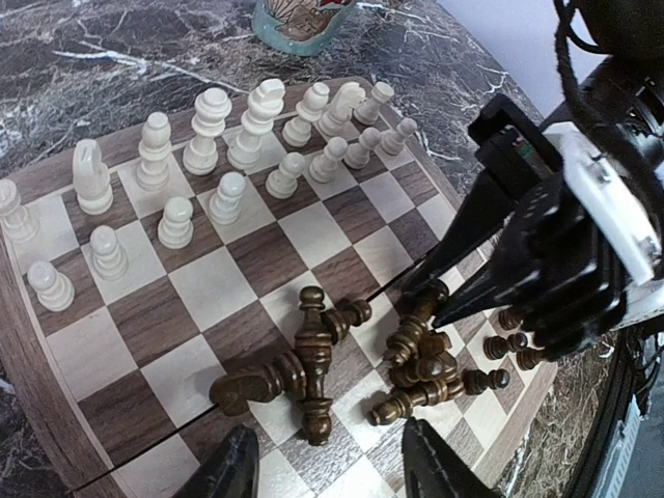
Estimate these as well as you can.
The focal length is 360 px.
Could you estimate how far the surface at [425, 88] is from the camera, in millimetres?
354 mm.
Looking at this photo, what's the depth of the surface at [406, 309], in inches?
7.5 in.
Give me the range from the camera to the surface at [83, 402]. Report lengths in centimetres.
10.9 cm.
